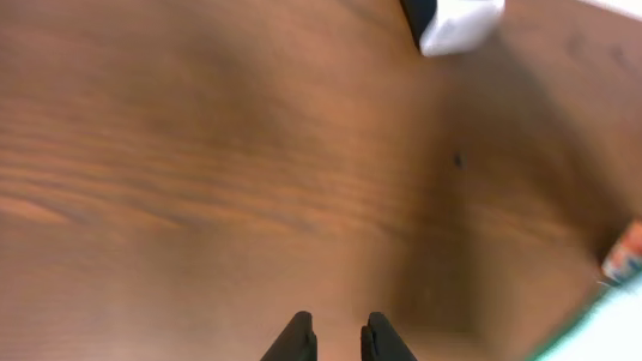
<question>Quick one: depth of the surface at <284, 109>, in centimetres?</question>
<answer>The depth is 35 centimetres.</answer>
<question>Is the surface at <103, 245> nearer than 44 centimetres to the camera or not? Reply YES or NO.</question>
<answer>YES</answer>
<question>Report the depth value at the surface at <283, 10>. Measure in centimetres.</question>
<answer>38 centimetres.</answer>
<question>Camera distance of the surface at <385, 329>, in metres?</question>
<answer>The depth is 0.08 metres.</answer>
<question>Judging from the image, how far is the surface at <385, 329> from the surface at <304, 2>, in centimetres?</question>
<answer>Estimated: 37 centimetres.</answer>
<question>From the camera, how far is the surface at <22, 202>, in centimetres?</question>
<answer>Close to 27 centimetres.</answer>
